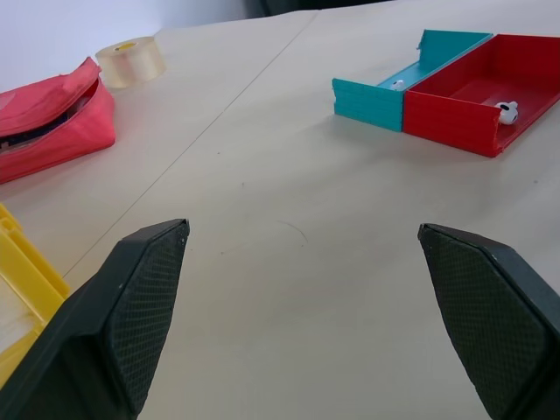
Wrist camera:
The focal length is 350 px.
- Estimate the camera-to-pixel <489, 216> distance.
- About 19.5 cm.
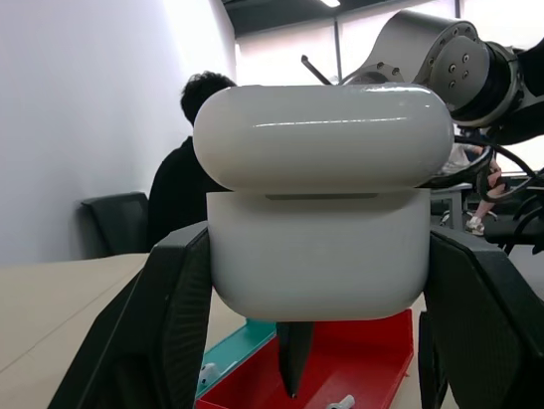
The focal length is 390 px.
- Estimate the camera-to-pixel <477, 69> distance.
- About 28.0 cm.
